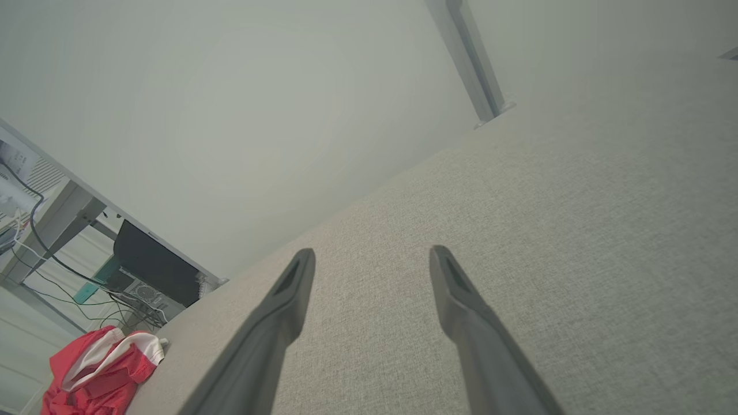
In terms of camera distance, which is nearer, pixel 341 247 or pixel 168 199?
pixel 341 247

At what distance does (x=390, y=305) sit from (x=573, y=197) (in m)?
0.172

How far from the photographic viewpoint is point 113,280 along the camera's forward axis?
1.102 meters

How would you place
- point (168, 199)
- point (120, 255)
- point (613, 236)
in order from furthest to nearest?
point (120, 255) > point (168, 199) > point (613, 236)

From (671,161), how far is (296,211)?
0.733 meters

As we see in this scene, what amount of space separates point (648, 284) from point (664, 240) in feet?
0.104

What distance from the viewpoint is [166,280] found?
123.9 cm

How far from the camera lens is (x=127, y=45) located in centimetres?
56.6

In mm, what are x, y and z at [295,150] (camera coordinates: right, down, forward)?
(-178, -134, 699)

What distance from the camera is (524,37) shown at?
577 millimetres

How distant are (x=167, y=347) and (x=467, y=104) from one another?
2.530 feet

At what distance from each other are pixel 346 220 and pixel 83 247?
6.692ft

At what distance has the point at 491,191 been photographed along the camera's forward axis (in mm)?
281

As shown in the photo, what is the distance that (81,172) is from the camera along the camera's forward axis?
722mm

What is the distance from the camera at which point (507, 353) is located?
0.210ft

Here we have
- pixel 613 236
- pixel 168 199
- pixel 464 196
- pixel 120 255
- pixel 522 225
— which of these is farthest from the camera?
pixel 120 255

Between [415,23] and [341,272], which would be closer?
[341,272]

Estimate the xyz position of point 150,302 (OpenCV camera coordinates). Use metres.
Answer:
(-0.929, 0.414, 1.193)

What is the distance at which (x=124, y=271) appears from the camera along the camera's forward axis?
113.4 centimetres

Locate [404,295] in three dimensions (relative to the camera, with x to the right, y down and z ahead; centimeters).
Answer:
(3.1, 7.9, 24.8)

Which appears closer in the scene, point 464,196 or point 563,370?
point 563,370

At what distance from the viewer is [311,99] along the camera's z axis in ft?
2.085

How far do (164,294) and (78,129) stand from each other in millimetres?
818
